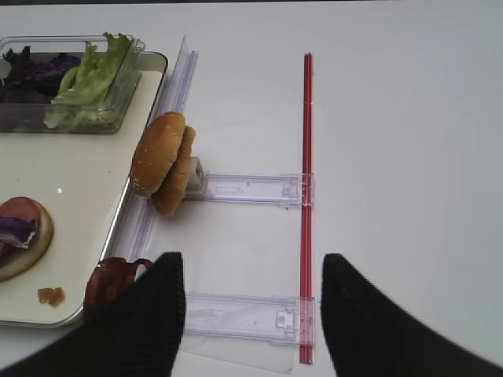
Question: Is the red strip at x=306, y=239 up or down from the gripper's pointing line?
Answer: down

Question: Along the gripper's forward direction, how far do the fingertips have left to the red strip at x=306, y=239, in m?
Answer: 0.185

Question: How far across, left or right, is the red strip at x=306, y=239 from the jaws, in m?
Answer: right by 0.048

